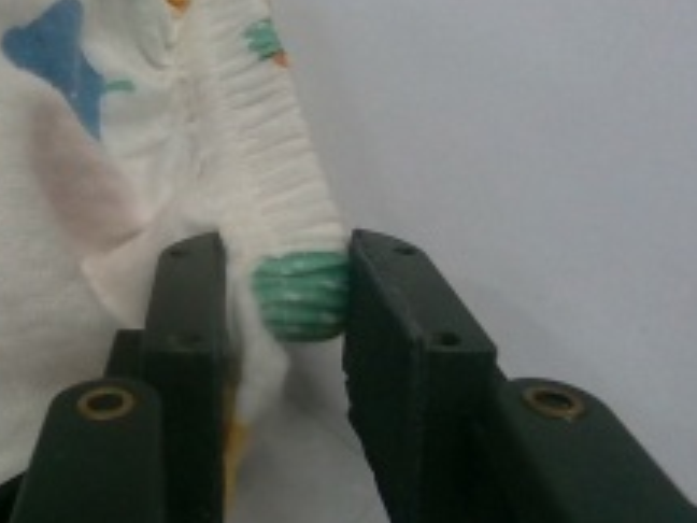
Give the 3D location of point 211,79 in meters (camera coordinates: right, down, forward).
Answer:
(-0.024, -0.032, 0.122)

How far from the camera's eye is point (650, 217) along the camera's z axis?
15.0cm

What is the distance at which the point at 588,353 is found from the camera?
0.14m

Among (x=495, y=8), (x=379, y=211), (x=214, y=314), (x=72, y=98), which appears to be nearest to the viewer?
(x=214, y=314)

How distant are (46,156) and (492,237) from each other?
0.282 ft

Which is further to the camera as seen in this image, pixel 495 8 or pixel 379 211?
pixel 495 8

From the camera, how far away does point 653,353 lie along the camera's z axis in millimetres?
137

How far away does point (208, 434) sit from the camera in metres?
0.07

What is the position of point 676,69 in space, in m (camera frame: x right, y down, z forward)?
(0.071, -0.042, 0.168)

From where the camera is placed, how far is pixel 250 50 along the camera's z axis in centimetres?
12.2

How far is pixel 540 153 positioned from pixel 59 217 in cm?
9.9

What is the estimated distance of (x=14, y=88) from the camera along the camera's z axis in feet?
0.29

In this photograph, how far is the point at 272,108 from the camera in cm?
11.5

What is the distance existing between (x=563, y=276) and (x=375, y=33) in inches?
2.63

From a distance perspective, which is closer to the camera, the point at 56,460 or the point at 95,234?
the point at 56,460

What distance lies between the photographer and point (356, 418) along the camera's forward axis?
0.09 meters

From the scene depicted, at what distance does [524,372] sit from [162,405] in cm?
8.1

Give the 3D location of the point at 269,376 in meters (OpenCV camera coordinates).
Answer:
(-0.011, 0.016, 0.098)

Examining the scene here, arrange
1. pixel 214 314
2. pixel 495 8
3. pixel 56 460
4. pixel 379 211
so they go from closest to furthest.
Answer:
pixel 56 460 < pixel 214 314 < pixel 379 211 < pixel 495 8

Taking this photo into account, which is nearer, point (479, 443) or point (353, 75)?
point (479, 443)

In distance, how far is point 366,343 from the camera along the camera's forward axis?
0.09 metres

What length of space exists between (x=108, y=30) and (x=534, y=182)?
89mm
